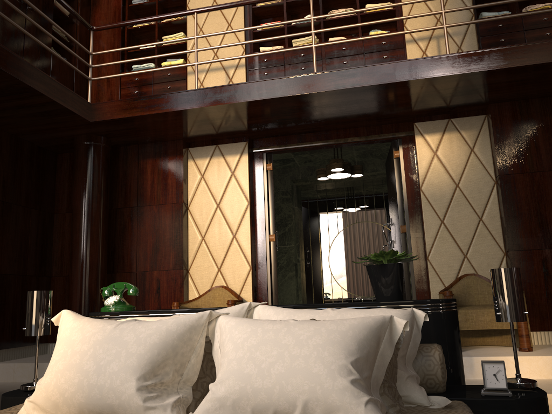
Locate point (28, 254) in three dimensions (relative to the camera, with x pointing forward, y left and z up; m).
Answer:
(4.28, 2.22, -0.42)

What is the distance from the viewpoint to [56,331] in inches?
175

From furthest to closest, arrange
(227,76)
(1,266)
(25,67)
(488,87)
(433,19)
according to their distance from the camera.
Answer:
(227,76)
(433,19)
(1,266)
(488,87)
(25,67)

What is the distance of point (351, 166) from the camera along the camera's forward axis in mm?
5141

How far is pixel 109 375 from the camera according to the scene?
1.21 meters

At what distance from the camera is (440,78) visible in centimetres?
345

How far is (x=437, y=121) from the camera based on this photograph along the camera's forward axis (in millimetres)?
4104

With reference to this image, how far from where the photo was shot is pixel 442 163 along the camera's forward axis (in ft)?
13.2

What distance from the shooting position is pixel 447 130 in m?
4.07

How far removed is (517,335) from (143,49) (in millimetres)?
4376

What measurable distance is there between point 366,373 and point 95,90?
4664 millimetres

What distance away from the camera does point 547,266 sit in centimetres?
364

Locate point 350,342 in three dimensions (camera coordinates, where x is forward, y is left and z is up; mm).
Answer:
(1155, -179, -328)

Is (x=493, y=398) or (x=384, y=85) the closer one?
(x=493, y=398)

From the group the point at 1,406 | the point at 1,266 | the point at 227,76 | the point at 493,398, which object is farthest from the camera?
the point at 227,76

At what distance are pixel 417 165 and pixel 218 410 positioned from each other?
134 inches

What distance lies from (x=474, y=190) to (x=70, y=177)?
3.74m

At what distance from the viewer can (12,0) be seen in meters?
4.07

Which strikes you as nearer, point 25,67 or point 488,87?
point 25,67

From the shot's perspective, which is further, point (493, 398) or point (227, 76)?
point (227, 76)

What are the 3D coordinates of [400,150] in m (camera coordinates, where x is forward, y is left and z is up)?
(4.29, -1.11, 0.51)

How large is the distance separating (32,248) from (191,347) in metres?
3.61

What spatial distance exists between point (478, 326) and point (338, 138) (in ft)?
6.55
